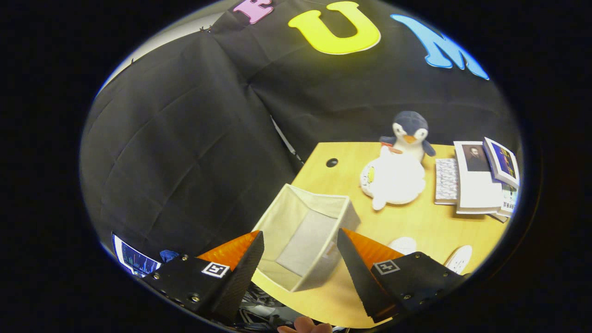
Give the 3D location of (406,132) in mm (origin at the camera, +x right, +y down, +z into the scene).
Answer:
(273, -119, 310)

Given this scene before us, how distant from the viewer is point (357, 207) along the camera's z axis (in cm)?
43.7

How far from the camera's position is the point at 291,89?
26.19 inches

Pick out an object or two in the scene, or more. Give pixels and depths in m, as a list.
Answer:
- white plush (395, 180): 0.326 m
- wooden table (416, 222): 0.303 m
- box (305, 231): 0.443 m
- penguin toy (410, 132): 0.300 m

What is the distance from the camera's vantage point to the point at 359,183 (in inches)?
19.85

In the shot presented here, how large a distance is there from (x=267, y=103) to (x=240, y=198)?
2.335 feet

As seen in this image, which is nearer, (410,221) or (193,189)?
(410,221)

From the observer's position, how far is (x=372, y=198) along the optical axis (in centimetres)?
43.6

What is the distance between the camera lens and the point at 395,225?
333 mm

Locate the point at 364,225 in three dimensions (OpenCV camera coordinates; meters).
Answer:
(0.180, 0.173, 0.380)

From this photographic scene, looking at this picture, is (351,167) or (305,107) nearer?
(351,167)

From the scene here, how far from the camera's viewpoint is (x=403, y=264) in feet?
0.19

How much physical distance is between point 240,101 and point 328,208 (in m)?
0.86

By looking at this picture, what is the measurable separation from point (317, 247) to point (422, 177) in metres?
0.36

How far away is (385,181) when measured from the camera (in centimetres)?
34.6

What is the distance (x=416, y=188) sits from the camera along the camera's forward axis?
0.980 ft

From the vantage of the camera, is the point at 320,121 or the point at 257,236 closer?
the point at 257,236

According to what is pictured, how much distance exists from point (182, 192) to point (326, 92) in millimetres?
931
